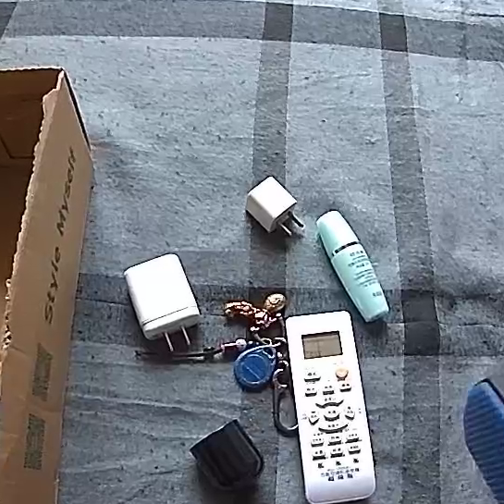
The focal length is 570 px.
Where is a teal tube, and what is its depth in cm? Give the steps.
Location: (350, 265)
Edges: (323, 213), (382, 319)
Apparent size = sqrt((382 - 323)**2 + (319 - 213)**2) = 121 px
Physical size ~ 9.1 cm
Distance from the camera = focal length * physical size / apparent size = 570 * 9.1 / 121 = 42.9 cm
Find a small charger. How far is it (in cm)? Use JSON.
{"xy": [272, 207], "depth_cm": 43.0}
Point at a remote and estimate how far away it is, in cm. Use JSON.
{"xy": [330, 409], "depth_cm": 36.7}
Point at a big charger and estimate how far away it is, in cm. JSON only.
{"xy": [161, 295], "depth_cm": 39.6}
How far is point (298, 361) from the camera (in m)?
0.39
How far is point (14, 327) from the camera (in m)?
0.29
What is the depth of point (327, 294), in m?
0.42
